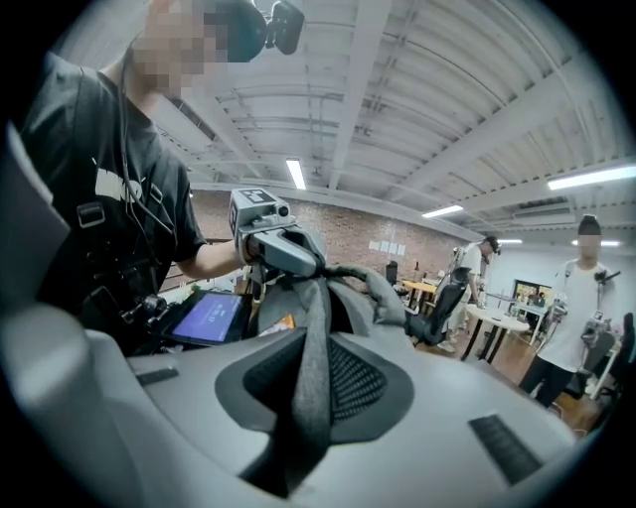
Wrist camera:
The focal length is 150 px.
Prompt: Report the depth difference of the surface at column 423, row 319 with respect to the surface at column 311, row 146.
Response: -1.08 m

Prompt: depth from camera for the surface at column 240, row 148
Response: 2.33 m

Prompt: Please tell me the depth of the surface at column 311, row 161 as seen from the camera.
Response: 3.00 m

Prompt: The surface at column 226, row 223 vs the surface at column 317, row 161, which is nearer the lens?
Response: the surface at column 317, row 161

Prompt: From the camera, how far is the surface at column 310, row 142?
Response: 2.35 m

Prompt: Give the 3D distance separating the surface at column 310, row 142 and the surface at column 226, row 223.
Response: 3.31 m

